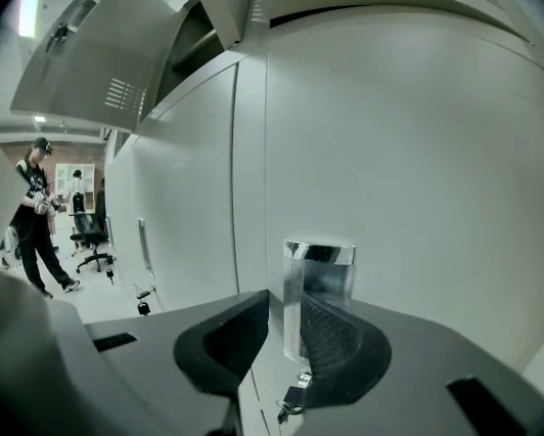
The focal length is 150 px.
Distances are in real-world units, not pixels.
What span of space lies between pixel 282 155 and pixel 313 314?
106mm

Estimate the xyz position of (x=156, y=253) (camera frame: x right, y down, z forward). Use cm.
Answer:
(-17.6, 5.3, 20.6)

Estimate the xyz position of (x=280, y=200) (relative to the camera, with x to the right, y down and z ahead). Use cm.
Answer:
(0.5, -1.1, 9.7)

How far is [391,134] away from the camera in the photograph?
61 mm

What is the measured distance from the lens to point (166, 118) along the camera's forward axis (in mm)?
161

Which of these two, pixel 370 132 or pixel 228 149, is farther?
pixel 228 149

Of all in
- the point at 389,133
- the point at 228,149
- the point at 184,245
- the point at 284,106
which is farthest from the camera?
the point at 184,245

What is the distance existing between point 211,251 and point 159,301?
23.0cm

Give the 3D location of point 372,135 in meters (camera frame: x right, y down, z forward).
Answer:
(0.052, -0.044, 0.066)

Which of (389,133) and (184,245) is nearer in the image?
(389,133)

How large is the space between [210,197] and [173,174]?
7.2 cm

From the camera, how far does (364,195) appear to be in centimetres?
7.3

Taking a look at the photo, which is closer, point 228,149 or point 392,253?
point 392,253

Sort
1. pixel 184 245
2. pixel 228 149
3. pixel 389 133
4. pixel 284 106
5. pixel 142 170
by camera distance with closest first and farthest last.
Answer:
pixel 389 133 → pixel 284 106 → pixel 228 149 → pixel 184 245 → pixel 142 170

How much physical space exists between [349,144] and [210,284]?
0.547 ft

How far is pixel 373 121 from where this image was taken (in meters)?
0.06

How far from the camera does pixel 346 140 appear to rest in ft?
0.24

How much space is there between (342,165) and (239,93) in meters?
0.10

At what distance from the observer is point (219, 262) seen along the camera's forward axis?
134 millimetres

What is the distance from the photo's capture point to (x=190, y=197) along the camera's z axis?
0.472 ft

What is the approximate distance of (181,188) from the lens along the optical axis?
0.15 meters

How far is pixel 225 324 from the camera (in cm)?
6.5

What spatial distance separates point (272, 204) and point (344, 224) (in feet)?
0.15
